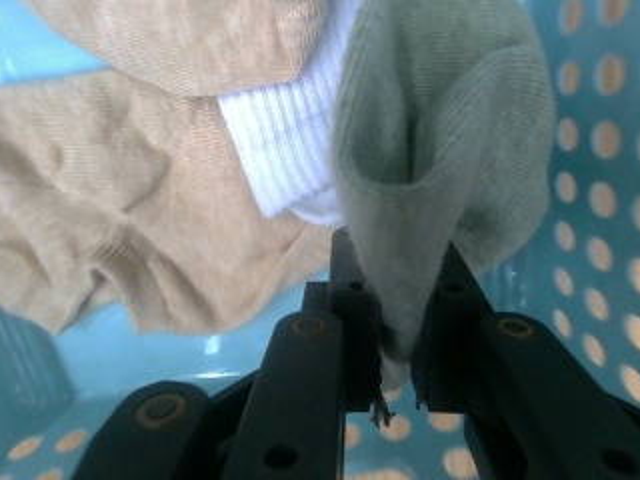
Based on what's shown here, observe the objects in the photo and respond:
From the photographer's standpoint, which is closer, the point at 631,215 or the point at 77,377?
the point at 631,215

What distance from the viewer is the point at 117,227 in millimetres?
136

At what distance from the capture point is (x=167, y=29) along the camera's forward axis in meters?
0.108

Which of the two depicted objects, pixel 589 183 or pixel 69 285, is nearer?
pixel 589 183

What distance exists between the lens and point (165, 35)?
0.356ft

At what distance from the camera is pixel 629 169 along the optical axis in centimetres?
9.6

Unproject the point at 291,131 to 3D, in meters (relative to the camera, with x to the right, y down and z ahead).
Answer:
(-0.007, -0.028, 0.114)

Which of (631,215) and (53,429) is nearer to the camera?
(631,215)

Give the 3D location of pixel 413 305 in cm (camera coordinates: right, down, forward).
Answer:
(1.8, 1.2, 8.2)

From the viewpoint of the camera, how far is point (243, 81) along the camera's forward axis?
0.110 metres

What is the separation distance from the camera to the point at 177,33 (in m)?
0.108

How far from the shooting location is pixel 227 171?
0.430ft

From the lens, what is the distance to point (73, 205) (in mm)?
134

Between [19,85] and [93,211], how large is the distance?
3.9cm

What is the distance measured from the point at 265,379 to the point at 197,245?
0.284 feet

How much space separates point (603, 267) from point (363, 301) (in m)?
0.074

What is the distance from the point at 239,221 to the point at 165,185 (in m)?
0.025

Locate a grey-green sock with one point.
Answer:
(441,151)
